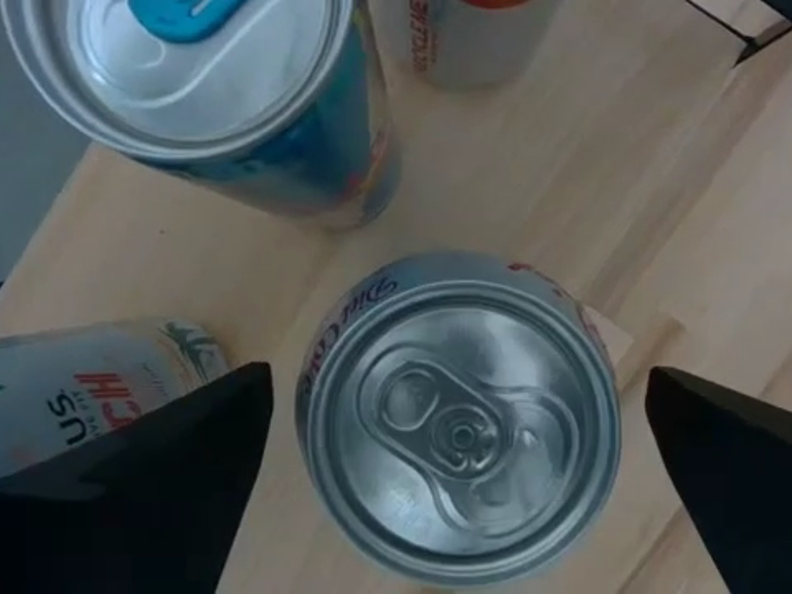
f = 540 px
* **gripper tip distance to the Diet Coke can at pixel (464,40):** 11.1 cm.
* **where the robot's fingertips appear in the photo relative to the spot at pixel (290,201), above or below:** Below.
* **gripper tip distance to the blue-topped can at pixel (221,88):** 7.2 cm.
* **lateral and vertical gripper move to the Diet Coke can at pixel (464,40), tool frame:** 0.1 cm to the right, then 7.5 cm up.
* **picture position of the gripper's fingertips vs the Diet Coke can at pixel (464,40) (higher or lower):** Lower.
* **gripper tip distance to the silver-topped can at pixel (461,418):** 1.7 cm.
